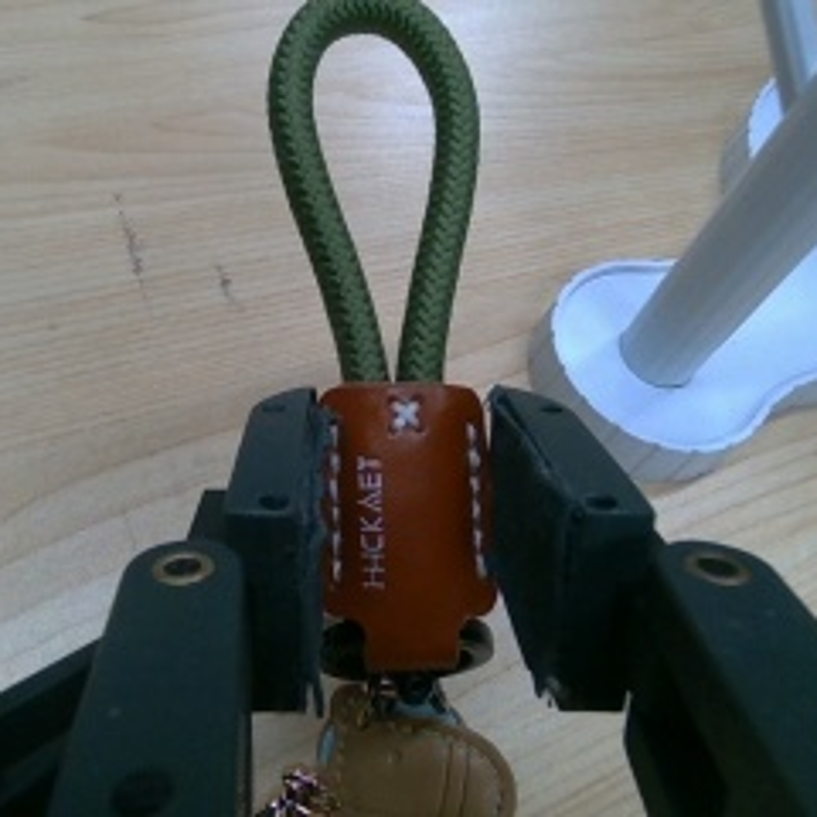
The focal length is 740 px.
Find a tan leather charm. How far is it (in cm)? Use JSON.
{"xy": [413, 767], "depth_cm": 9.2}
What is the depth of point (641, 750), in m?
0.07
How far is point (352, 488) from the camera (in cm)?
9.4
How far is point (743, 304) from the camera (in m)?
0.16
